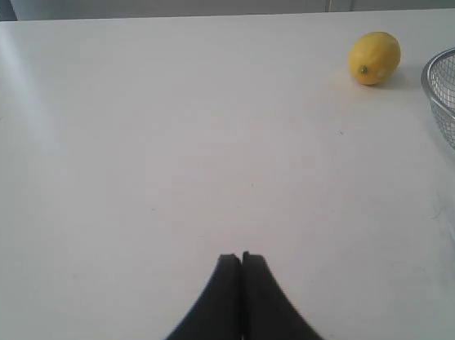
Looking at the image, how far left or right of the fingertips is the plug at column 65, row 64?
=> Not in the image
